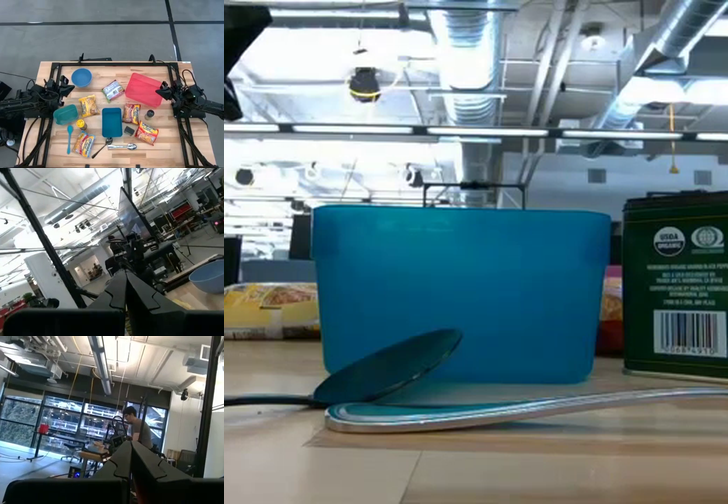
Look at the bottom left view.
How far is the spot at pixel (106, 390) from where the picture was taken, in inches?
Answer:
180.5
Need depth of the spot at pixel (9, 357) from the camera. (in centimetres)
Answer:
459.3
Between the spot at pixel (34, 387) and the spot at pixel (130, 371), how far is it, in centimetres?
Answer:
310.8
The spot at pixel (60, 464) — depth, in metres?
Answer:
4.196
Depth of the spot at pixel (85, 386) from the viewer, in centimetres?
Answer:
485.9
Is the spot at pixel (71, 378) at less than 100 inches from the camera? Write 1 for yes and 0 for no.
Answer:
0
